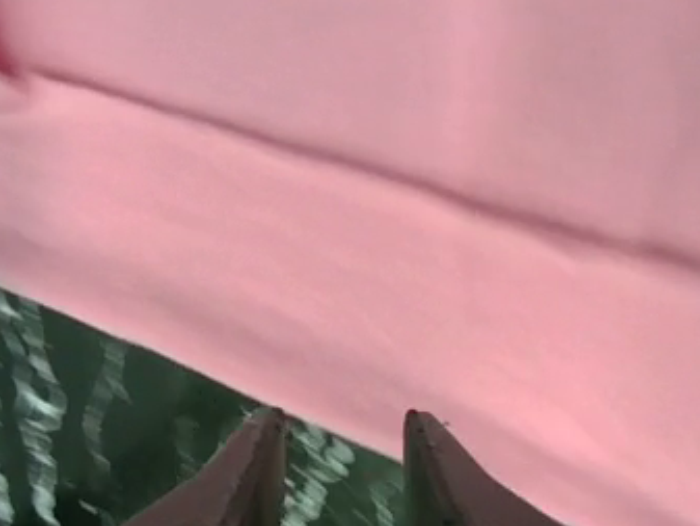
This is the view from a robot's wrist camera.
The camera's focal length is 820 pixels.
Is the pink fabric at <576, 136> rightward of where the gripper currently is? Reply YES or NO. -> YES.
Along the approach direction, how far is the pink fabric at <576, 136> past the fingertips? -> About 11.9 centimeters.
